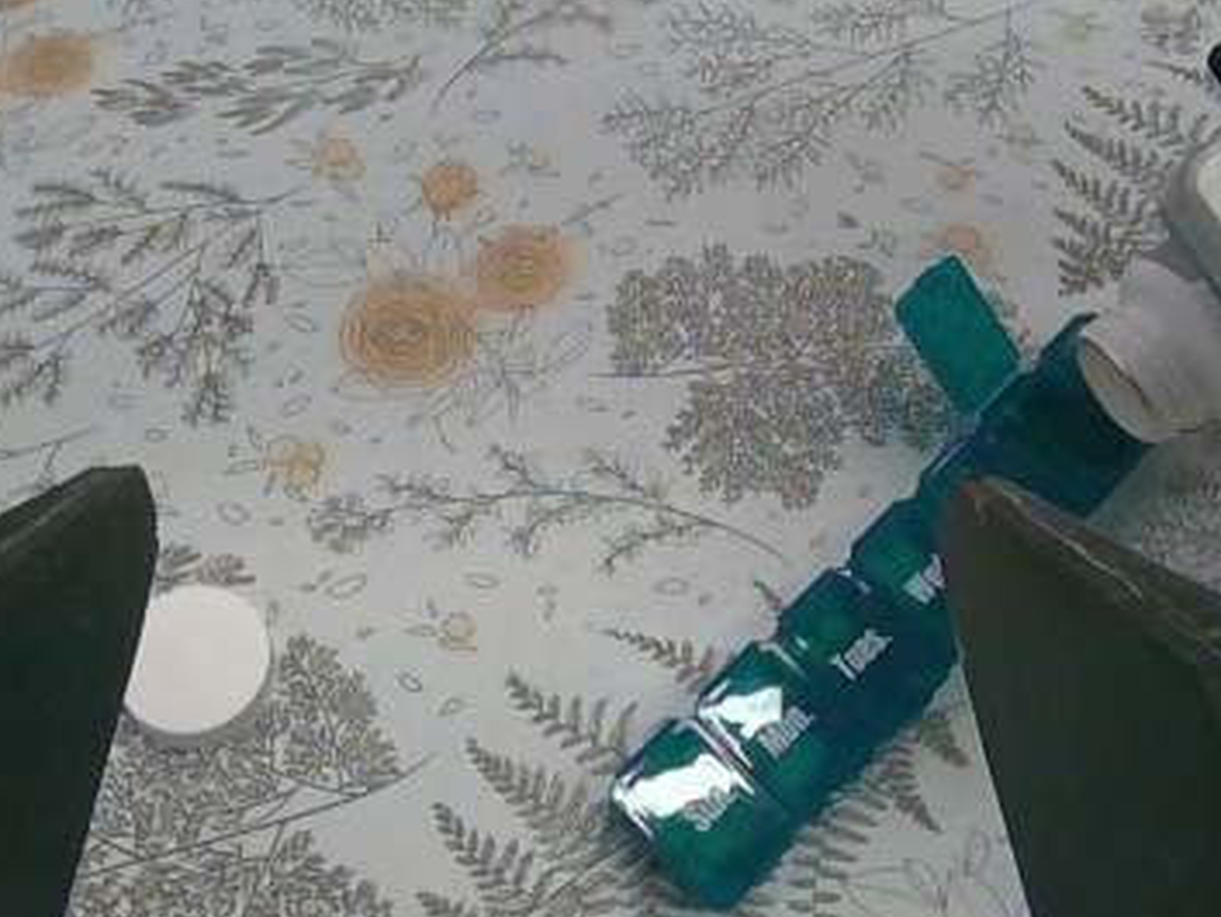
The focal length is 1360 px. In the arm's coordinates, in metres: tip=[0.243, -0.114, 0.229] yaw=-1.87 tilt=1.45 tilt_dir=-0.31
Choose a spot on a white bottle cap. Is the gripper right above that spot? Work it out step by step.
White bottle cap: pixel (198, 679)
Spot straight below the gripper: (489, 891)
Error right in the image ≈ -0.074 m
Error up in the image ≈ 0.046 m
Image right, in the arm's axes = (cos(yaw), sin(yaw)) = (cos(-1.87), sin(-1.87)) = (-0.295, -0.956)
Image up, in the arm's axes = (-sin(yaw), cos(yaw)) = (0.956, -0.295)
Move = error right × image right + error up × image up = -0.074 × (-0.295, -0.956) + 0.046 × (0.956, -0.295) = (0.066, 0.057) m
Target = tip + move = (0.243, -0.114) + (0.066, 0.057) = (0.309, -0.057) m
Length of the move = √(0.066² + 0.057²) = 0.087 m
Lined up (within 0.02 m)? 0.087 ≥ 0.02, so no
